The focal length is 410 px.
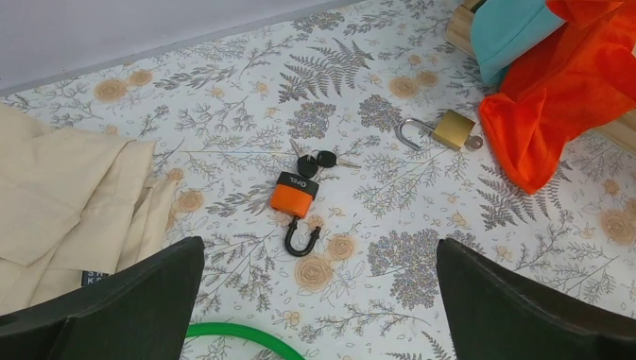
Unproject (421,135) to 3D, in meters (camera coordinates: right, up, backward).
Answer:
(0.133, 0.057, -0.522)

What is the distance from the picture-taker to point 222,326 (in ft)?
1.268

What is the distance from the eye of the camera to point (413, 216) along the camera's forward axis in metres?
0.464

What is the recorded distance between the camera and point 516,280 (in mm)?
100

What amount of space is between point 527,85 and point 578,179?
134 millimetres

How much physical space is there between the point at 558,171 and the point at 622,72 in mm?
204

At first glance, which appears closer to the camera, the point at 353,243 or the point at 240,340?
the point at 240,340

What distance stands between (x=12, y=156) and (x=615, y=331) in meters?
0.500

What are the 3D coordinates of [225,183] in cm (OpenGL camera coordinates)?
(-10.7, -0.5, -47.3)

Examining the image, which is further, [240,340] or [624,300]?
[624,300]

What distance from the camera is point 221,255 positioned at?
0.431 m

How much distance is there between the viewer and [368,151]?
1.659 ft

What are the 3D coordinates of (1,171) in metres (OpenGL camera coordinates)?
(-0.310, 0.008, -0.401)

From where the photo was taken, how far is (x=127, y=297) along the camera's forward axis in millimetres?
92

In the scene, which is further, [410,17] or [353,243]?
[410,17]

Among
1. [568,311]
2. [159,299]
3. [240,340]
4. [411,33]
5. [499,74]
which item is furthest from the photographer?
[411,33]

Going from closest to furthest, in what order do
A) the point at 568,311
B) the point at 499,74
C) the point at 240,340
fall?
the point at 568,311, the point at 240,340, the point at 499,74

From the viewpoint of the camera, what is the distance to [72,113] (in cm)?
51.2

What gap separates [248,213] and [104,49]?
314 mm

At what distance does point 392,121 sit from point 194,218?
0.902 ft

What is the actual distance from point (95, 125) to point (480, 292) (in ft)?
1.701

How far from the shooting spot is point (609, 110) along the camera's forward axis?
0.492 m

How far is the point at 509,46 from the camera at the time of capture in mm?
485
